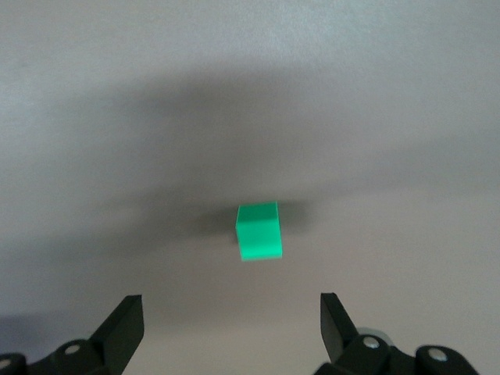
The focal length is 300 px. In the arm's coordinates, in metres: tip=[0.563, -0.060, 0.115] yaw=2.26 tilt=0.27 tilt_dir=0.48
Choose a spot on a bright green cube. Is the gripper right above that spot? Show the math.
Bright green cube: at (258, 220)
Going straight down, the gripper lands at: (243, 225)
Error right in the image ~ 0.013 m
Error up in the image ~ 0.003 m
Image right, in the arm's axes = (cos(yaw), sin(yaw)) = (cos(2.26), sin(2.26)) = (-0.636, 0.772)
Image up, in the arm's axes = (-sin(yaw), cos(yaw)) = (-0.772, -0.636)
Move = error right * image right + error up * image up = 0.013 * (-0.636, 0.772) + 0.003 * (-0.772, -0.636) = (-0.011, 0.008) m
Target = tip + move = (0.563, -0.060) + (-0.011, 0.008) = (0.552, -0.052) m
Length of the move = sqrt((-0.011)**2 + 0.008**2) = 0.014 m
Lined up (within 0.02 m)? 0.014 < 0.02, so yes
